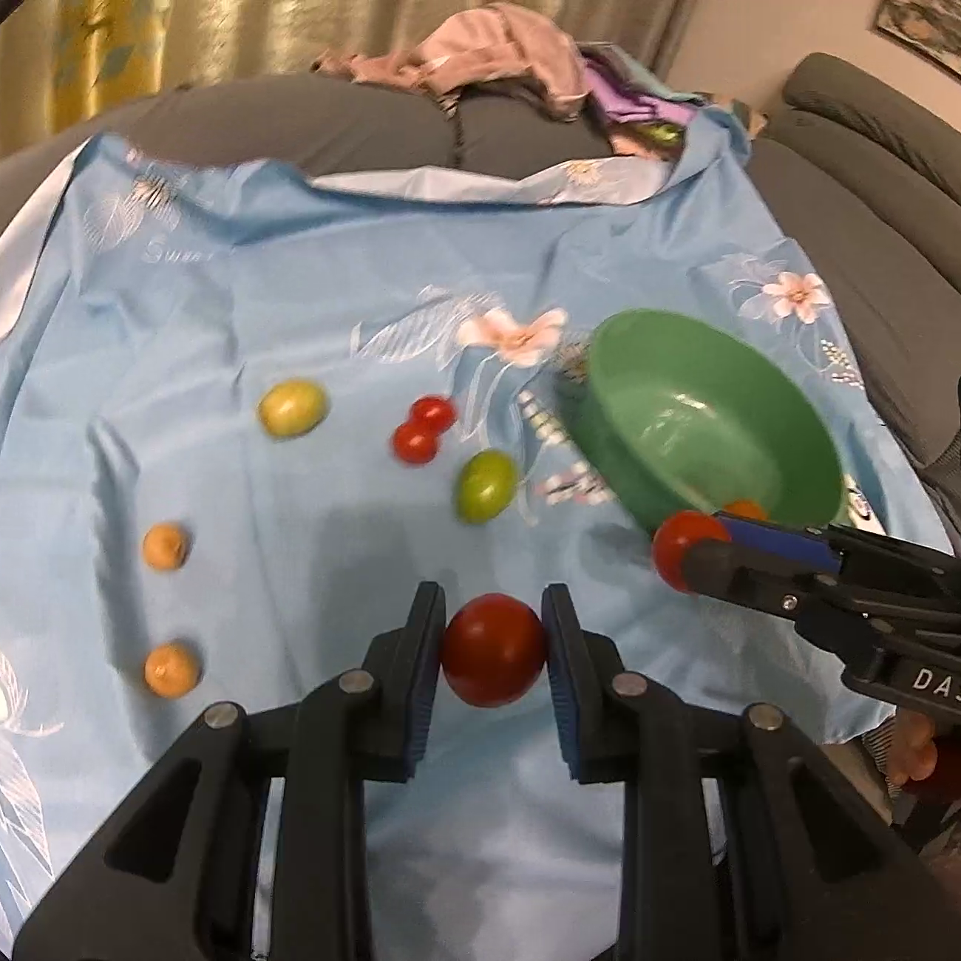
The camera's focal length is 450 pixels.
Can you tell me which is farther away, the blue cloth located at [179, 291] or the green fruit located at [487, 485]? -> the blue cloth
How far from the small orange-brown fruit located at [171, 669] is the green fruit located at [487, 485]? -> 0.193 metres
Hey, how wide's the green fruit located at [487, 485]? -> 0.032 metres
How much is the distance from the yellow-green fruit located at [294, 408] to the green bowl located at [684, 418]? -> 0.299 metres
Compare the depth of the small orange-brown fruit located at [171, 669] and the yellow-green fruit located at [294, 408]; which is closer to the camera? -> the small orange-brown fruit
